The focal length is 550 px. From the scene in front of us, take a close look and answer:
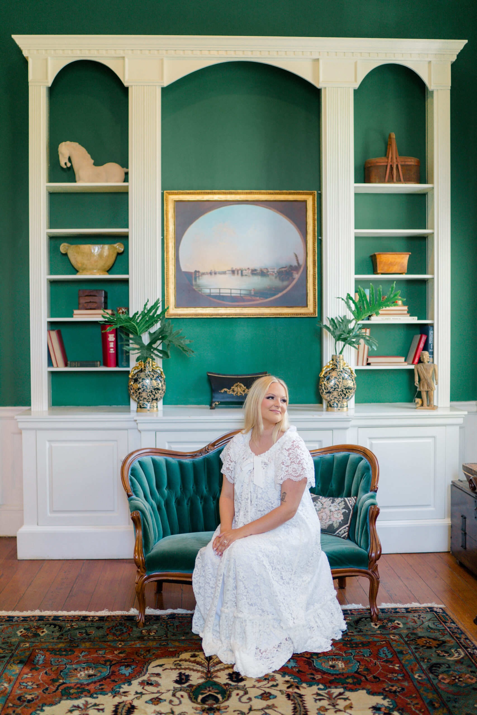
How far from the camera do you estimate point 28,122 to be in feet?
13.5

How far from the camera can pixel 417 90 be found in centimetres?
426

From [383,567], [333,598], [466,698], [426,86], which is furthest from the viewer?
[426,86]

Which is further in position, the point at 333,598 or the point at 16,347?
the point at 16,347

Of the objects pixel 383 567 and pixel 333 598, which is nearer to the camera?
pixel 333 598

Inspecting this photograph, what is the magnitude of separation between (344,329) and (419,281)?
0.89m

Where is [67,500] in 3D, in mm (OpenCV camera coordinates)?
(-1174, 983, 3777)

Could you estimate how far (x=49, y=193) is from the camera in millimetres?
4184

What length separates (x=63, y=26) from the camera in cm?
409

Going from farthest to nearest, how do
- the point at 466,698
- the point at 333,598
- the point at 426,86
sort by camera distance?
the point at 426,86, the point at 333,598, the point at 466,698

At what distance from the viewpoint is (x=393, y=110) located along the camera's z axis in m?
4.25

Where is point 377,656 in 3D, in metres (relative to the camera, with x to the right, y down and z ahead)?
(0.63, 1.35, 2.49)

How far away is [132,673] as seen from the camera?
94.1 inches

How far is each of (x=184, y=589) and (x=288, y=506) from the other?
1.18 m

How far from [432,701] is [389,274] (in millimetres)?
2852

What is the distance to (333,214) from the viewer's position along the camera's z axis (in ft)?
13.2

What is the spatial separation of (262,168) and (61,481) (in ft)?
8.94

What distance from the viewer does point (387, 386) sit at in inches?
170

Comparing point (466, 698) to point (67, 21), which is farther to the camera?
point (67, 21)

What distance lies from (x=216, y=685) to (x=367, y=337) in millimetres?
2374

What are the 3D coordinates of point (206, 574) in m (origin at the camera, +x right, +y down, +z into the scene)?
(-0.15, 1.01, 2.56)

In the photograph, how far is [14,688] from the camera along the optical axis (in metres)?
2.29

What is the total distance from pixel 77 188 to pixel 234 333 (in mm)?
1579
